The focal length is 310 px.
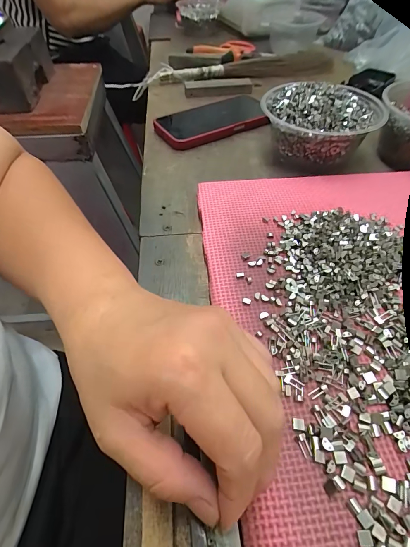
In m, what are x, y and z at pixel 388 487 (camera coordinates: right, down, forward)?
(0.096, 0.112, 0.164)

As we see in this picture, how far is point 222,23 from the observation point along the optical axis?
0.766 meters

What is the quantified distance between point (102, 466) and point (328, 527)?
0.650 ft

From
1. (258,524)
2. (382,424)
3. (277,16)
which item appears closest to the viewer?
(258,524)

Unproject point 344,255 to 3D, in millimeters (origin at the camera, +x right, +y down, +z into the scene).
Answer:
(113, -14, 253)

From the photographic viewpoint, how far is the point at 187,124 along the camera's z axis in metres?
0.485

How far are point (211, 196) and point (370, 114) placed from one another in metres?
0.208

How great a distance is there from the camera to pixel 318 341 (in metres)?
0.217

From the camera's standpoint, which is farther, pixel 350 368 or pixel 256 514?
pixel 350 368

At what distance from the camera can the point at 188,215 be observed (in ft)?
1.064

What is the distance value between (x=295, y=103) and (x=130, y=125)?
819 millimetres

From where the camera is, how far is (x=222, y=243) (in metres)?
0.281

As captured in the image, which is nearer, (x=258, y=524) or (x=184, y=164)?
(x=258, y=524)

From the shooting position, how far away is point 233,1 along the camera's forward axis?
2.372 ft

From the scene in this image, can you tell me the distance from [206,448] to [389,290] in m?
0.197

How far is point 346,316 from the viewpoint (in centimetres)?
23.0

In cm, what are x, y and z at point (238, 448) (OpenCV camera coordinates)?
(1.2, 6.5, 11.6)

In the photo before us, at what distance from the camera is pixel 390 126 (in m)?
0.366

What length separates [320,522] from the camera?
0.515 feet

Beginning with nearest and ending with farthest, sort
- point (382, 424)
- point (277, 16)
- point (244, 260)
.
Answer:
point (382, 424)
point (244, 260)
point (277, 16)

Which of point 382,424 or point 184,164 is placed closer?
point 382,424

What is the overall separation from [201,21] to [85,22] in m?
0.329

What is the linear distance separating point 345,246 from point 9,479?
299 millimetres
